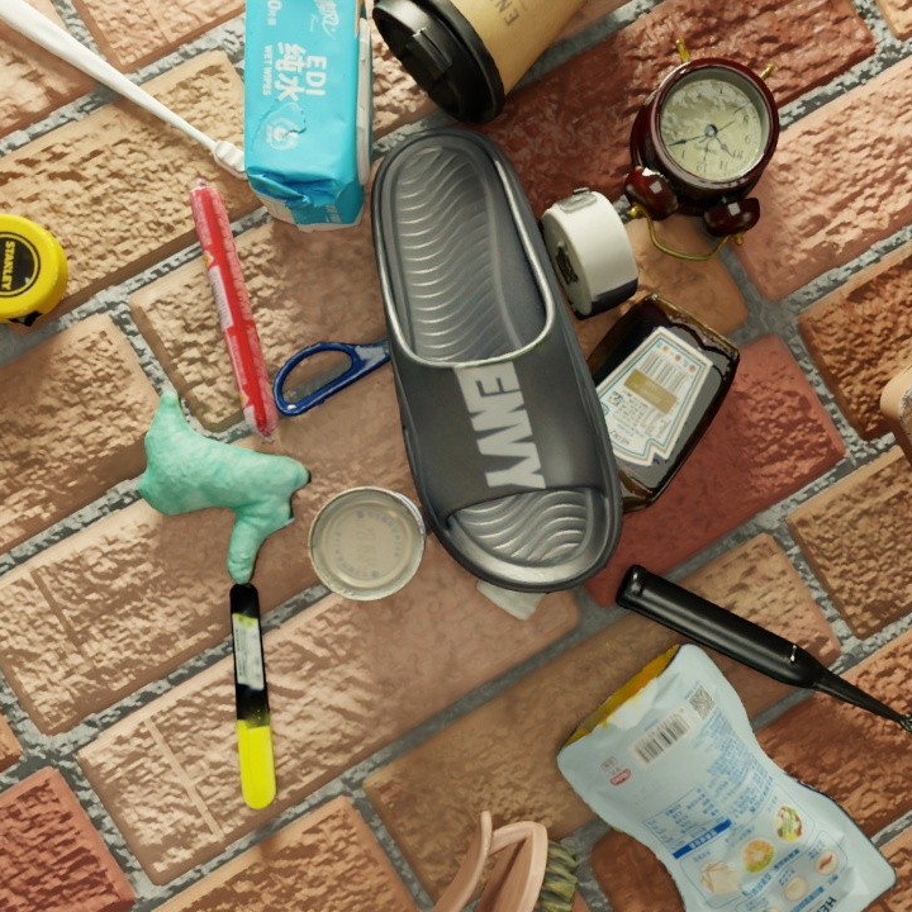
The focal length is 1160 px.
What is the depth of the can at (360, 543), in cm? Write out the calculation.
Opposite edges: (308, 543), (425, 543)
Actual span: about 6.0 cm
Apparent span = 425 - 308 = 117 px
Distance = focal length * actual span / apparent span = 1160 * 6.0 / 117 = 59.5 cm
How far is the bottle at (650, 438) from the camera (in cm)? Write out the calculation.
Opposite edges: (692, 315), (512, 615)
Actual span: about 19.9 cm
Apparent span = sqrt((692 - 512)^2 + (615 - 315)^2) = 350 px
Distance = focal length * actual span / apparent span = 1160 * 19.9 / 350 = 66.0 cm
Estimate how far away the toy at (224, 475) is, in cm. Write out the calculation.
Opposite edges: (143, 439), (292, 521)
Actual span: about 9.3 cm
Apparent span = sqrt((292 - 143)^2 + (521 - 439)^2) = 170 px
Distance = focal length * actual span / apparent span = 1160 * 9.3 / 170 = 63.5 cm
